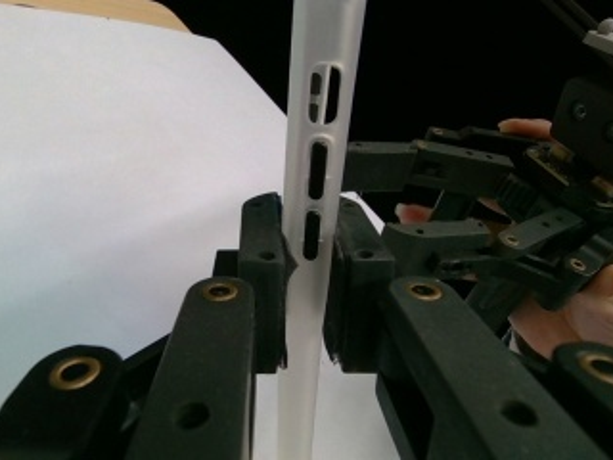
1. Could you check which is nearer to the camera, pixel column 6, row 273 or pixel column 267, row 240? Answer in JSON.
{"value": "pixel column 267, row 240"}
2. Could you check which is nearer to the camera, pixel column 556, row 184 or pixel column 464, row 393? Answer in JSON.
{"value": "pixel column 464, row 393"}
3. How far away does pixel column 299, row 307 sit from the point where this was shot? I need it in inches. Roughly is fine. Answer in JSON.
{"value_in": 4}
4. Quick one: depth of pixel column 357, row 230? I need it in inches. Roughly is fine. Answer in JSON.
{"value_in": 4}
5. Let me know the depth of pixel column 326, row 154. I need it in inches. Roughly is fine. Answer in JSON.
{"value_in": 3}
